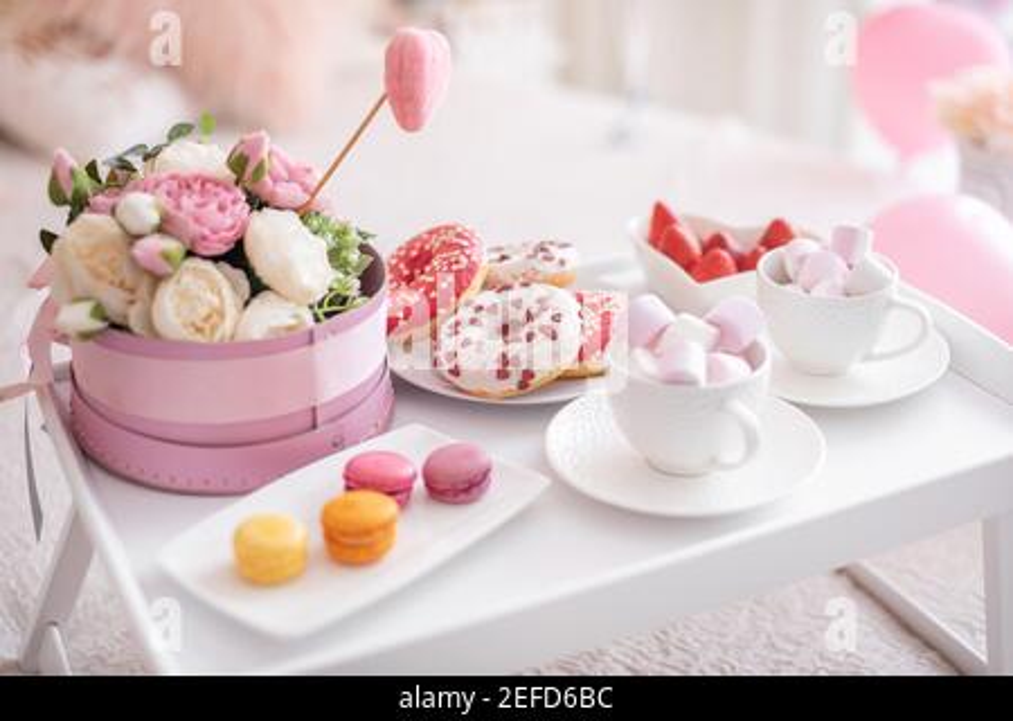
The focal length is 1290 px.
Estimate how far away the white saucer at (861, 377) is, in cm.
105.6
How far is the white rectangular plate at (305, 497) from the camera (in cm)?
84.5
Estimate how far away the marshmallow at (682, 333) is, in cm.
93.2
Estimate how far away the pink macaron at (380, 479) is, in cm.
88.8
